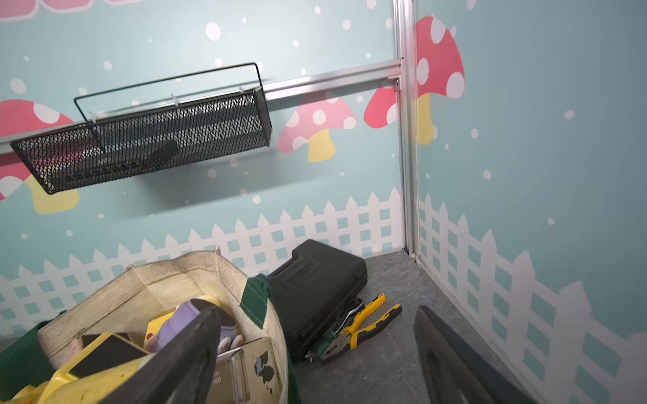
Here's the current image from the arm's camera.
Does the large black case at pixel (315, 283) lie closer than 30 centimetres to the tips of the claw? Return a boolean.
False

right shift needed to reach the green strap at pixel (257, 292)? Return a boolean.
False

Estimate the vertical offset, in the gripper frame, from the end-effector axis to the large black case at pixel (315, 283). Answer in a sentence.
Move the gripper 26.4 centimetres down.

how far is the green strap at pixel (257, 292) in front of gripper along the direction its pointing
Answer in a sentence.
It's 11.8 centimetres.

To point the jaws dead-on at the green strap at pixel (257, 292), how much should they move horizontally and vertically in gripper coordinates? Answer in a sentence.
Go 7.0 centimetres left and 11.4 centimetres down.

